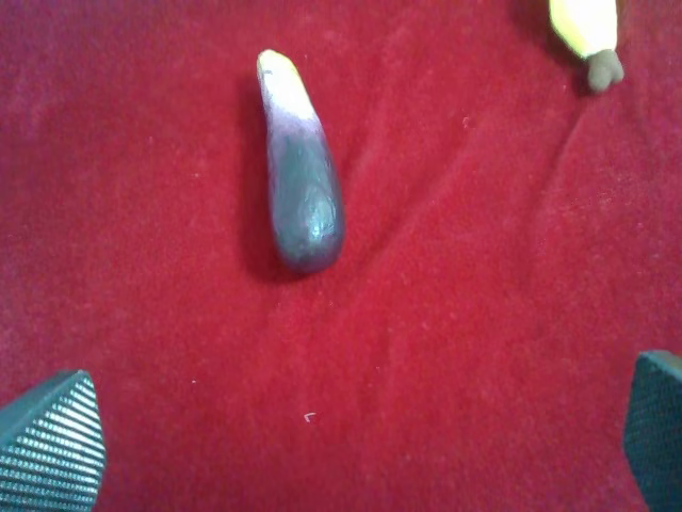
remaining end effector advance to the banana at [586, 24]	36.4 cm
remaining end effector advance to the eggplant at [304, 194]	24.2 cm
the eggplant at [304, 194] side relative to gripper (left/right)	left
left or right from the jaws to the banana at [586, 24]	right
